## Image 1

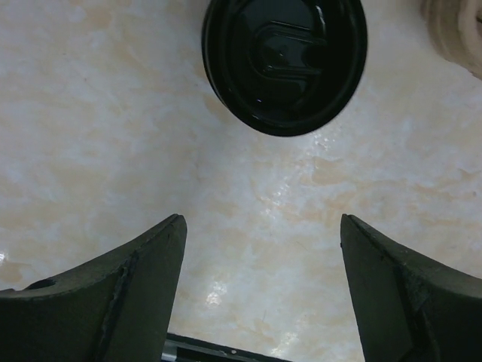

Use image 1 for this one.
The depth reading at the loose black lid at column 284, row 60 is nineteen centimetres.
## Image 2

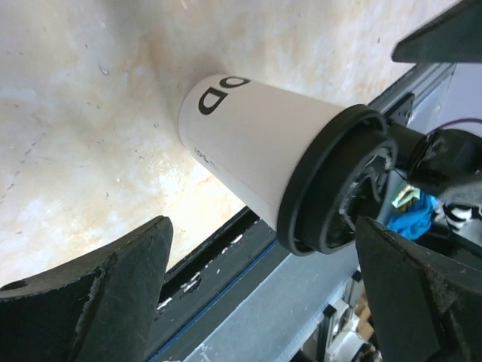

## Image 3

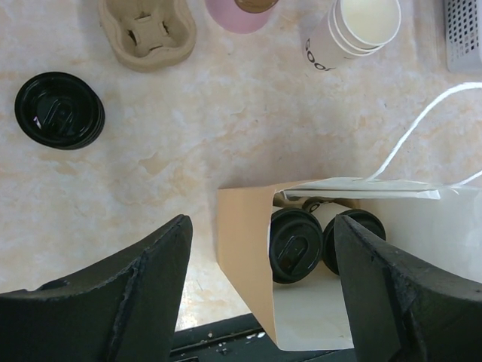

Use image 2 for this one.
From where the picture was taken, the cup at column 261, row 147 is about sixteen centimetres away.
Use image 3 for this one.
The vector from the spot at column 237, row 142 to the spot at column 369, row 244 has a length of forty-one centimetres.
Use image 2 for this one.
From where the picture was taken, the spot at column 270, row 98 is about eighteen centimetres away.
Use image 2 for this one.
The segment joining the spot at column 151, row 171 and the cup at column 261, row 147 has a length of nine centimetres.
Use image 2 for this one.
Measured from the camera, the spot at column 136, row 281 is eleven centimetres away.
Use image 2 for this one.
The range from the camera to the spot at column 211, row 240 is thirty-two centimetres.
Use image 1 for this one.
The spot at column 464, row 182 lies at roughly thirty-one centimetres from the camera.
